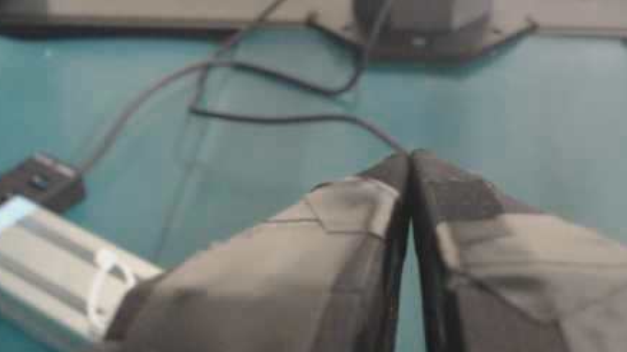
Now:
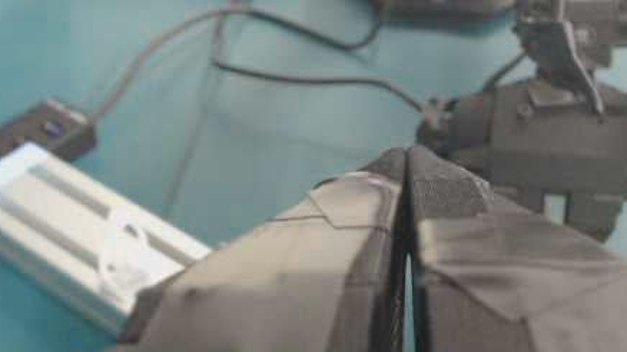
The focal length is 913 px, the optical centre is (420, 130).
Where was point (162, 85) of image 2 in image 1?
[149, 137]
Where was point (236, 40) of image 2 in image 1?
[221, 92]
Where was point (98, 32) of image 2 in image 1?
[84, 90]
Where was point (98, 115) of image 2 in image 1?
[86, 167]
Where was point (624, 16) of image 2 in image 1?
moved
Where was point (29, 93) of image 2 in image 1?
[17, 151]
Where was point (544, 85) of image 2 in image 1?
moved
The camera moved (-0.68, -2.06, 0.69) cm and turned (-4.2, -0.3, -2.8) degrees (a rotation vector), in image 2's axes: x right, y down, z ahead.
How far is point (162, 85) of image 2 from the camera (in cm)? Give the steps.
Same point in image 1: (149, 137)
Lens distortion: small
With the camera's turn undone = (149, 137) rotated by (4.2, 0.3, 2.8) degrees = (155, 57)
Shift in y = 57 − 85 = -28 px
Pixels from centre = 57 − 130 = -73 px
Depth = (focal length × move down − pixels from centre × move ahead) ÷ shift = (913 × (-2.06) − (-73) × 0.69) ÷ (-28) = (-1880.78 − (-50.37)) ÷ (-28) = -1830.41 ÷ (-28) = 65.4 cm
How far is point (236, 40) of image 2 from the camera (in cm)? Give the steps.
Same point in image 1: (221, 92)
Lens distortion: small
With the camera's turn undone = (221, 92) rotated by (4.2, 0.3, 2.8) degrees = (229, 15)
Shift in y = 15 − 40 = -25 px
Pixels from centre = 15 − 130 = -115 px
Depth = (focal length × move down − pixels from centre × move ahead) ÷ shift = (913 × (-2.06) − (-115) × 0.69) ÷ (-25) = (-1880.78 − (-79.35)) ÷ (-25) = -1801.43 ÷ (-25) = 72.1 cm
